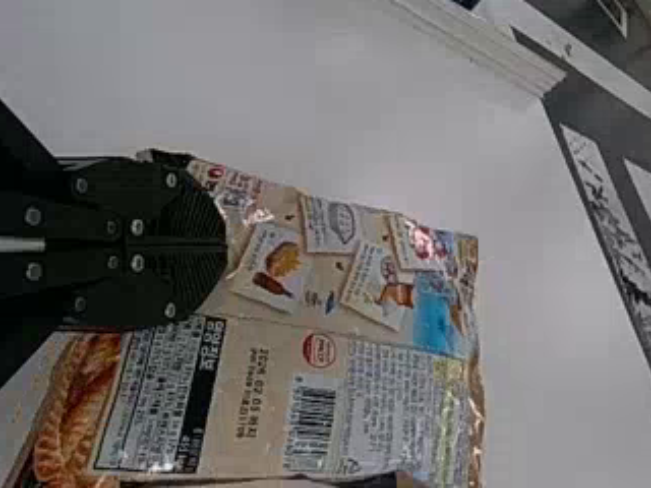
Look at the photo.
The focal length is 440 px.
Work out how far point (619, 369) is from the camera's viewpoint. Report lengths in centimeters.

40.8cm

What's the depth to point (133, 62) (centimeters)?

29.8cm

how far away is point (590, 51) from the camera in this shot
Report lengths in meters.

3.723m

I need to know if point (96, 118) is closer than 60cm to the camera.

yes

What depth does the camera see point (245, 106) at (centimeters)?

32.8cm

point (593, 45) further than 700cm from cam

no

